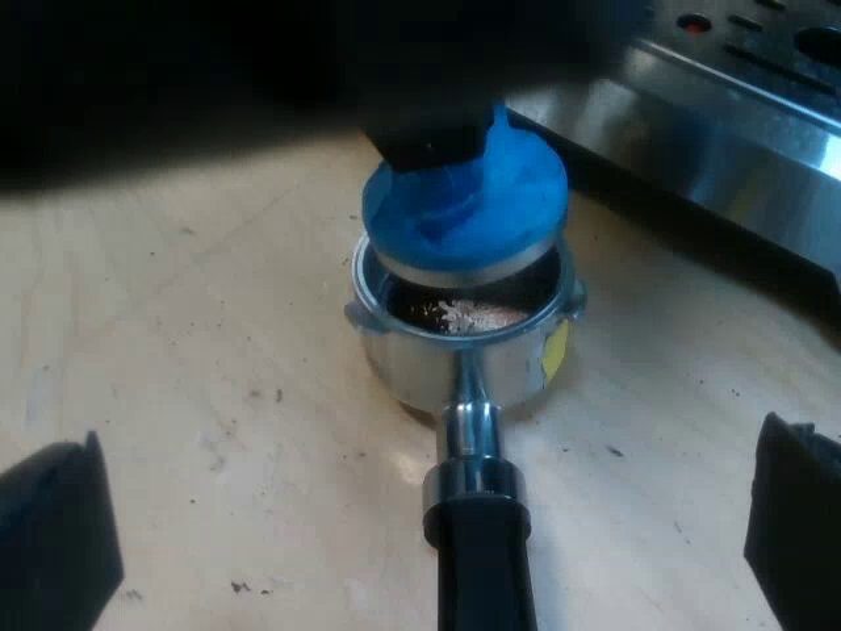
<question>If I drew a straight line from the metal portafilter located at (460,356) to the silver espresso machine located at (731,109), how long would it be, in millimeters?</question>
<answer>110</answer>
